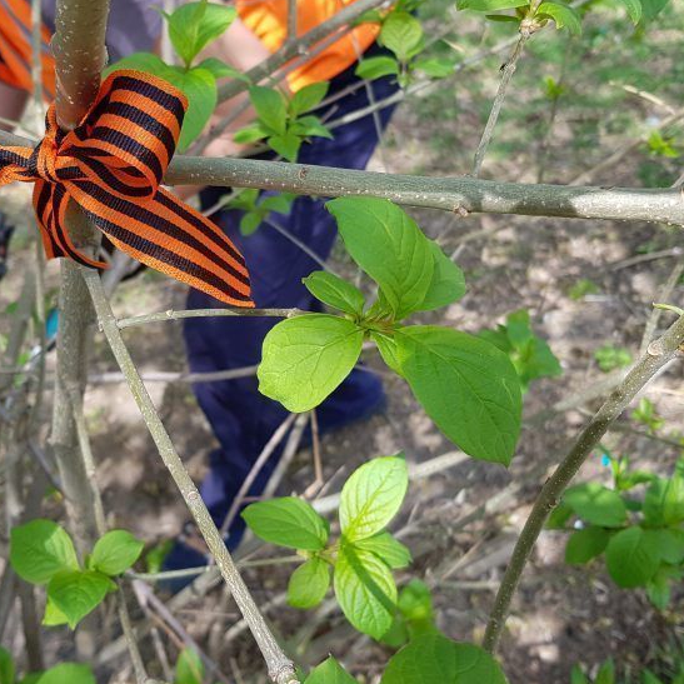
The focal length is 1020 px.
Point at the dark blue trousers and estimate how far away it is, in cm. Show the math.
Pixel: (280, 291)
Opposite edges: (214, 518), (353, 71)
Size in pixels = √((353 − 214)² + (518 − 71)²) = 468 px
True size ≈ 57.1 cm
Depth = focal length × true size / size in pixels = 1020 × 57.1 / 468 = 124.4 cm
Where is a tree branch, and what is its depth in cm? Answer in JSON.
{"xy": [209, 527], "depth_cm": 49.3}
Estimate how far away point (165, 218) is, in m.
0.54
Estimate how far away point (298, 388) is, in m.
0.47
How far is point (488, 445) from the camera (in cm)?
46.1
